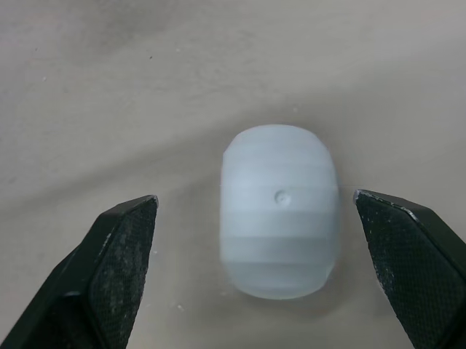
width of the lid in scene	3.8 centimeters.
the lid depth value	8.6 centimeters.
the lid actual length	6.0 centimeters.
